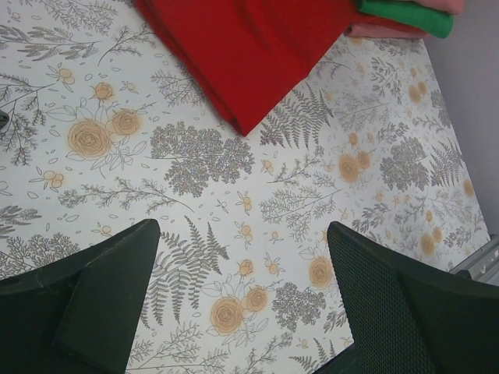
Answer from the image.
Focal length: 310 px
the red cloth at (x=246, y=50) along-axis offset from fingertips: 31.6 cm
